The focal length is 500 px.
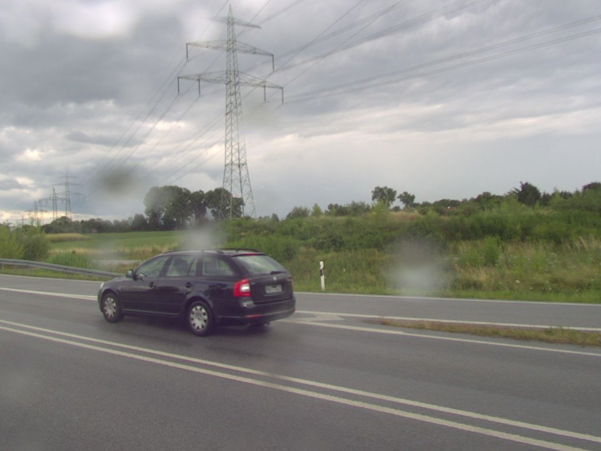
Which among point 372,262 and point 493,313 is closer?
point 493,313

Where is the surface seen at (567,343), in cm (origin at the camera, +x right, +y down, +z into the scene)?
(398, 173, 806)

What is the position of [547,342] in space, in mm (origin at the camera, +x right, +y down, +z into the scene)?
(3810, 1781, 8300)

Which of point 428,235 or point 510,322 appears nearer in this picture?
point 510,322

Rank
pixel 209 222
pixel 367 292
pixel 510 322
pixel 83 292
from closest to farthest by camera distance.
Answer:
pixel 367 292 < pixel 510 322 < pixel 83 292 < pixel 209 222

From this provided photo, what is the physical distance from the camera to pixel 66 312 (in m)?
11.4

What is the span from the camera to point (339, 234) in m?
47.4

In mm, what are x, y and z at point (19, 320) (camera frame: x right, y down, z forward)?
(-6083, 2006, 10128)

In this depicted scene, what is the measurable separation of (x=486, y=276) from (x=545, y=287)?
256 cm

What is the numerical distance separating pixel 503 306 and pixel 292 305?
315 inches

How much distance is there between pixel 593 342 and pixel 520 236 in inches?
1566

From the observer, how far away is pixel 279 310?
729 cm

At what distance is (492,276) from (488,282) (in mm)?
1203

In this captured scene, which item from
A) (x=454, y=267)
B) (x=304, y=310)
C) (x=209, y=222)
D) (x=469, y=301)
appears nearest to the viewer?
(x=304, y=310)

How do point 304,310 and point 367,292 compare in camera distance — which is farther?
point 367,292

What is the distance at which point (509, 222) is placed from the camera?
47285 mm

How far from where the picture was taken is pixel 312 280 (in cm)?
720

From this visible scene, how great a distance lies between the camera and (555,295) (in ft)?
53.9

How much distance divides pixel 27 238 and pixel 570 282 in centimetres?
4276

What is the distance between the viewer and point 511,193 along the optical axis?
6234 centimetres

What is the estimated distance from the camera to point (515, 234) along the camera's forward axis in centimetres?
4531

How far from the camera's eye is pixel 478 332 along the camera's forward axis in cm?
886

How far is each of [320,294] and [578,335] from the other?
4487 mm
